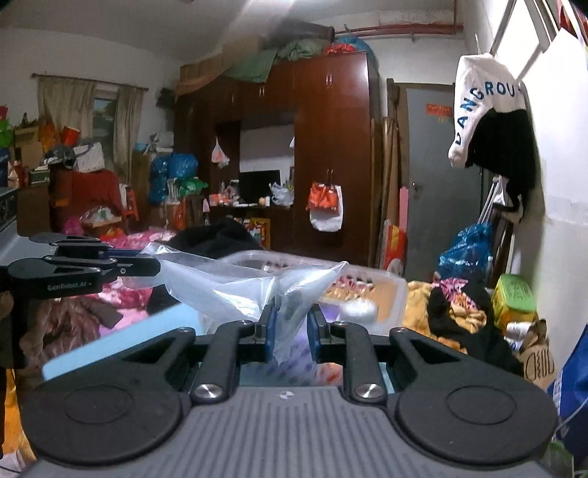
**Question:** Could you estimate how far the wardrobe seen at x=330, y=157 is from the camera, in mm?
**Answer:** Its depth is about 2439 mm.

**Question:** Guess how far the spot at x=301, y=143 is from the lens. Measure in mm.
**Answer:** Around 2549 mm.

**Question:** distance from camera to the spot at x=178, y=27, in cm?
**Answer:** Around 251.3 cm.

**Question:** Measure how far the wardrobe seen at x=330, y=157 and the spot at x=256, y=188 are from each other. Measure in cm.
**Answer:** Looks like 103.4 cm.

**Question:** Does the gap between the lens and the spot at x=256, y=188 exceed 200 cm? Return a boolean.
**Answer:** True

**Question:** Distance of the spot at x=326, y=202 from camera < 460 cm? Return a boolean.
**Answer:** True

